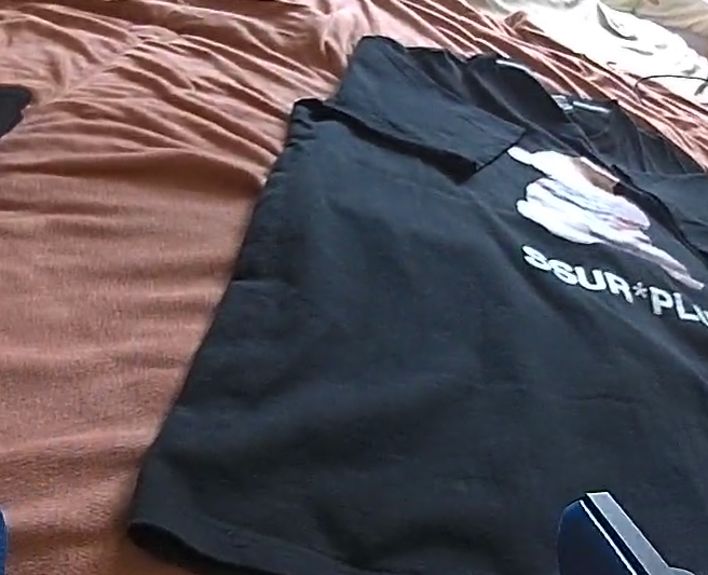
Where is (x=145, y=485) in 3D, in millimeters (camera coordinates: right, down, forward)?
(-76, 74, 231)

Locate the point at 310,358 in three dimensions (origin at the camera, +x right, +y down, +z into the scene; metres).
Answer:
(-0.021, 0.034, 0.320)

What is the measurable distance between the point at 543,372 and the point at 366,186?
0.188 meters

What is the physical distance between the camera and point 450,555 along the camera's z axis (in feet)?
0.834

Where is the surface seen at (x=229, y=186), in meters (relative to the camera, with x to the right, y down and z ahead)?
(-0.081, -0.067, 0.431)

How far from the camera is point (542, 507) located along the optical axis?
0.289 m

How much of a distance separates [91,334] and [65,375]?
0.032m

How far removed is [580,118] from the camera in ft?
2.516

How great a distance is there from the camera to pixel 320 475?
267 mm

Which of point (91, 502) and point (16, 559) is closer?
point (16, 559)

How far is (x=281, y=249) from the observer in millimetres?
378

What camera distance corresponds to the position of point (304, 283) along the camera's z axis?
36.3 centimetres

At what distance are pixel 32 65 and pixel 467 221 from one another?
39.6 cm

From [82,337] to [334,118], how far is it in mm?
343

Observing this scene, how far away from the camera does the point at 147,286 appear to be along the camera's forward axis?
338mm

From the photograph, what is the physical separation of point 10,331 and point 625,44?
4.546 ft

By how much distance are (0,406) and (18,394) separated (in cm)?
1.0

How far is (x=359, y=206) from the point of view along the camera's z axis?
445mm

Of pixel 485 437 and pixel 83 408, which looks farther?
pixel 485 437

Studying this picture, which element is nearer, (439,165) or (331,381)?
(331,381)

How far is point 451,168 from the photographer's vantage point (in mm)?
563

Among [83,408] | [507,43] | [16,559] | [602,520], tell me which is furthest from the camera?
[507,43]

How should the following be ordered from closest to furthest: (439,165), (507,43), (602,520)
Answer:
(602,520)
(439,165)
(507,43)
